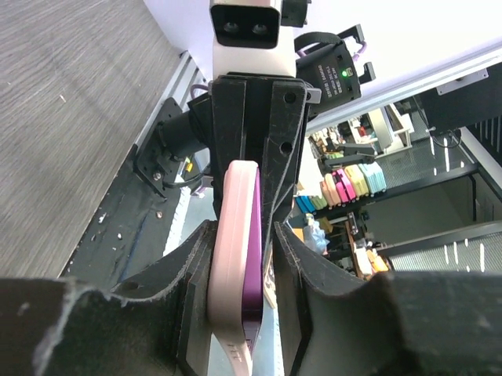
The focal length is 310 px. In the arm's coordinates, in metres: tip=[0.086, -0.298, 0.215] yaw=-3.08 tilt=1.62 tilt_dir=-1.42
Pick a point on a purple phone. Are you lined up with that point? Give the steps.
Purple phone: at (256, 292)
Where the gripper would land if it went straight down: left of the picture
Error right in the picture ≈ -0.016 m, ignoring height (the point only appears right of the landing spot because of the viewpoint)
Error up in the picture ≈ -0.044 m
Picture right, in the arm's axes = (cos(yaw), sin(yaw)) = (cos(-3.08), sin(-3.08)) = (-0.998, -0.062)
Picture up, in the arm's axes = (-sin(yaw), cos(yaw)) = (0.062, -0.998)
Move = error right · picture right + error up · picture up = -0.016 · (-0.998, -0.062) + (-0.044) · (0.062, -0.998) = (0.013, 0.045) m
Target = tip + move = (0.086, -0.298) + (0.013, 0.045) = (0.099, -0.253) m
Length of the move = √(0.013² + 0.045²) = 0.047 m
Lined up (within 0.02 m)? 0.047 ≥ 0.02, so no
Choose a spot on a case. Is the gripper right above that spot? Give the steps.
Case: at (236, 251)
Where the gripper would land if it went straight down: left of the picture
Error right in the picture ≈ -0.024 m, ignoring height (the point only appears right of the landing spot because of the viewpoint)
Error up in the picture ≈ -0.032 m
Picture right, in the arm's axes = (cos(yaw), sin(yaw)) = (cos(-3.08), sin(-3.08)) = (-0.998, -0.062)
Picture up, in the arm's axes = (-sin(yaw), cos(yaw)) = (0.062, -0.998)
Move = error right · picture right + error up · picture up = -0.024 · (-0.998, -0.062) + (-0.032) · (0.062, -0.998) = (0.022, 0.033) m
Target = tip + move = (0.086, -0.298) + (0.022, 0.033) = (0.108, -0.265) m
Length of the move = √(0.022² + 0.033²) = 0.040 m
Lined up (within 0.02 m)? 0.040 ≥ 0.02, so no
